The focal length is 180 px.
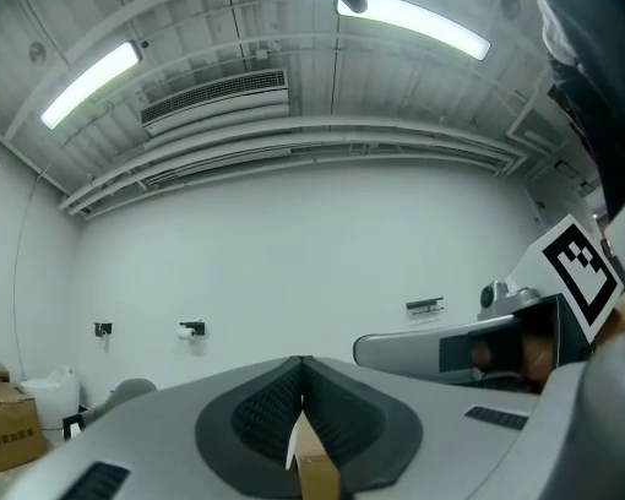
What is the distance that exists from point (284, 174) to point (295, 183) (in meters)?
0.16

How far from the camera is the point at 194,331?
112.9 cm

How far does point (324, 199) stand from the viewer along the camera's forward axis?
1662 mm

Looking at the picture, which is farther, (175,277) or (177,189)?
(177,189)

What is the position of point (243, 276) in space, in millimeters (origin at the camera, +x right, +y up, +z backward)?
(-536, -201, -1367)

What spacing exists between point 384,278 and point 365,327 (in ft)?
1.32

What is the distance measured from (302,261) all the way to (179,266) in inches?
42.12

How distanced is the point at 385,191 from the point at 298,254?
3.436 feet

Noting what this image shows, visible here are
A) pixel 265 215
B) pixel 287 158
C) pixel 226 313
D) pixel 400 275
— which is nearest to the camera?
pixel 226 313

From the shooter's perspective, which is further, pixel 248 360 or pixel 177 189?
pixel 177 189

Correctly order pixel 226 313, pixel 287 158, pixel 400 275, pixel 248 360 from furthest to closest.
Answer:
1. pixel 287 158
2. pixel 400 275
3. pixel 226 313
4. pixel 248 360

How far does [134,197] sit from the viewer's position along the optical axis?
159.4 cm

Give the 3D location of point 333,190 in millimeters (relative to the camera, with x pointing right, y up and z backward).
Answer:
(202, 555, -1706)

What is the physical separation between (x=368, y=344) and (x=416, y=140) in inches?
83.12

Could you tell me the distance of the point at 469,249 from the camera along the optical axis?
1516mm

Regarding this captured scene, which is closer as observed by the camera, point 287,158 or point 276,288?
point 276,288

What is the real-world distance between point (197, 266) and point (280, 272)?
710mm

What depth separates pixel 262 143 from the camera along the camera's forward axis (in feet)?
4.91

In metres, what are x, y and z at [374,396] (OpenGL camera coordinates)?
(0.025, -0.056, -0.058)

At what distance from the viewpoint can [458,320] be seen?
1.26 metres

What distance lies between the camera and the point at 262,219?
5.136 feet

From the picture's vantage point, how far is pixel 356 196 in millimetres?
1683

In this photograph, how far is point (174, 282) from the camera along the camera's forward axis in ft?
4.35
